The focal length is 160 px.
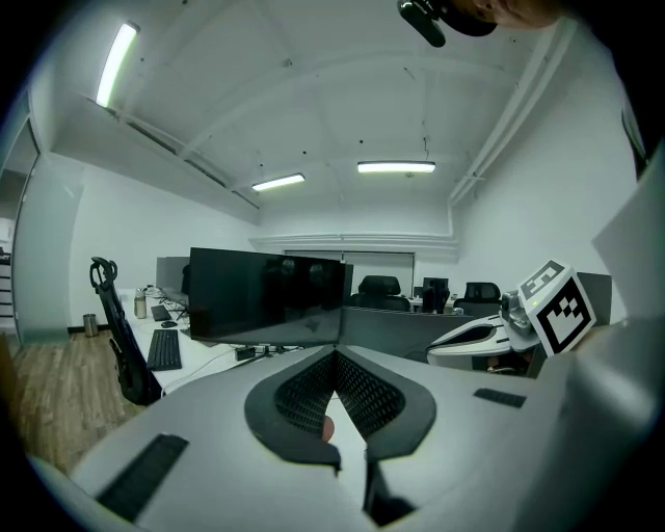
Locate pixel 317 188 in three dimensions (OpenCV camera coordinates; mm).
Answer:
(-357, -1921, 3543)

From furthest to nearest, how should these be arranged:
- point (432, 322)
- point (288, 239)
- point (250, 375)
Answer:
point (288, 239) → point (432, 322) → point (250, 375)

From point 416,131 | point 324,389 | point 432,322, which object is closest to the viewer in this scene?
point 324,389

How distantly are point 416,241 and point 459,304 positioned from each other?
219.4 cm

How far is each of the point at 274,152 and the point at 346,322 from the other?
3298 mm

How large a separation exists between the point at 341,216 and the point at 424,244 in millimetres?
1940

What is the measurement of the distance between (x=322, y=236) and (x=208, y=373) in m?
3.226

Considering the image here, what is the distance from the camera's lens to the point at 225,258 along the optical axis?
1.684 ft

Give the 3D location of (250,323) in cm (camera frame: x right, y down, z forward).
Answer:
(-31.0, 21.3, 54.3)

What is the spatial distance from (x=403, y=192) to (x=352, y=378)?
379.1 centimetres

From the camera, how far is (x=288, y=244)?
12.948 feet

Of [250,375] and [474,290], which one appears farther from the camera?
[474,290]

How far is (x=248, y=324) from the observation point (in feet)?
1.774

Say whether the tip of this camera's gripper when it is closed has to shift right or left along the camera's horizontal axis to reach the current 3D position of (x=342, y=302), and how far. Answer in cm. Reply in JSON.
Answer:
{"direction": "right", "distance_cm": 3.5}

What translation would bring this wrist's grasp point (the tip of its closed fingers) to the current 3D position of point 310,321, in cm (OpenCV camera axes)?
(-9.7, 16.4, 50.3)

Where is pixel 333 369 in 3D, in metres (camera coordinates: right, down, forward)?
(0.001, 0.071, 0.099)

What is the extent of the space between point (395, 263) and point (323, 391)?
3745mm

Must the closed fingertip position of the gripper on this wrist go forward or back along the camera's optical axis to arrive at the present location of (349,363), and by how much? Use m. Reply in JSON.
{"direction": "back", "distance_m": 0.020}

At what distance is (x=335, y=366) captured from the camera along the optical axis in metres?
0.100

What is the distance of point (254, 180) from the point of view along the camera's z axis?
3.166m

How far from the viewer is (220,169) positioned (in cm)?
282.5

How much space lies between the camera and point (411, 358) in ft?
1.969

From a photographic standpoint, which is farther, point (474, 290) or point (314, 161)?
point (314, 161)

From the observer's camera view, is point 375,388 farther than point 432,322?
No

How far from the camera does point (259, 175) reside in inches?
124.06

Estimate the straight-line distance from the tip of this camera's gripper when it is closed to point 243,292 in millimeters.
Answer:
542

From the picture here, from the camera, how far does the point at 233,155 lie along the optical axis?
97.32 inches
